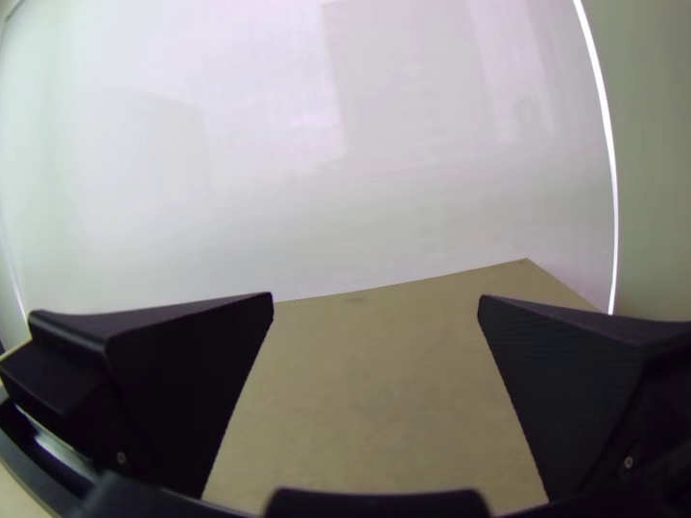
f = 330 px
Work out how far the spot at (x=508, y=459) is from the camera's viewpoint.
Estimated at 18.5 centimetres.

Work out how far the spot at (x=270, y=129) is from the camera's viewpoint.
Estimated at 54.7 centimetres.

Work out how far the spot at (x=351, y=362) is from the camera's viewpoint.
Estimated at 37.0 centimetres.

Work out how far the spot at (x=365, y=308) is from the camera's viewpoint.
Estimated at 50.5 centimetres.

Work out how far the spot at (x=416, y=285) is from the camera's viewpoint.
Estimated at 54.6 centimetres.

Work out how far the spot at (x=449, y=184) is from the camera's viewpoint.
Estimated at 55.0 centimetres.

